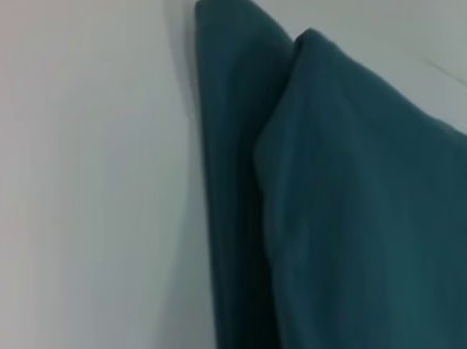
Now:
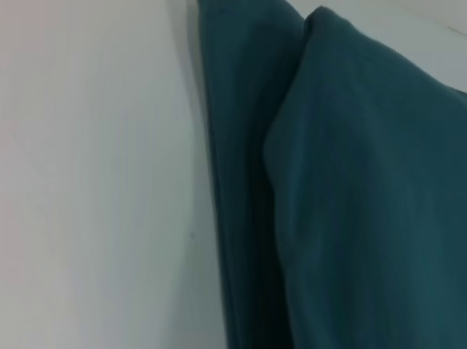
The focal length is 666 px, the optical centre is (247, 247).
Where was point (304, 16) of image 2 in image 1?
[293, 38]
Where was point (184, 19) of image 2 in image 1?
[183, 30]
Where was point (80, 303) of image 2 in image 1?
[79, 284]
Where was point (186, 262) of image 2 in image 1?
[179, 253]
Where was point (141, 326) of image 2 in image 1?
[136, 310]
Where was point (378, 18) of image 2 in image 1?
[362, 44]
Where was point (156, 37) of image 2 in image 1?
[157, 45]
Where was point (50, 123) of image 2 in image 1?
[57, 115]
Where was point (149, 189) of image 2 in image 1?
[146, 184]
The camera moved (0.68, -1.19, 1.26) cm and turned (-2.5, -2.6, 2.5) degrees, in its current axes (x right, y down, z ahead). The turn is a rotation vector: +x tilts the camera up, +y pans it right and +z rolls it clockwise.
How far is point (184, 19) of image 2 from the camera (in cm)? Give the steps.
Match in image 1: (183, 30)
Lens distortion: small
Without the rotation = (183, 30) rotated by (2.5, 2.6, -2.5) degrees = (203, 1)
Disparity in x = 203 - 184 = 19 px
Pixels from centre = 203 - 247 = -44 px
Depth = (focal length × move right - pixels from centre × move ahead) / disparity = (666 × 0.68 - (-44) × 1.26) / 19 = (452.88 - (-55.44)) / 19 = 508.32 / 19 = 26.8 cm
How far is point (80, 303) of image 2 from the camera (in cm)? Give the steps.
Match in image 1: (79, 284)
Lens distortion: small
Without the rotation = (79, 284) rotated by (2.5, 2.6, -2.5) degrees = (112, 261)
Disparity in y = 261 - 303 = -42 px
Pixels from centre = 261 - 247 = 14 px
Depth = (focal length × move down - pixels from centre × move ahead) / disparity = (666 × (-1.19) - 14 × 1.26) / (-42) = (-792.54 - 17.64) / (-42) = -810.18 / (-42) = 19.3 cm
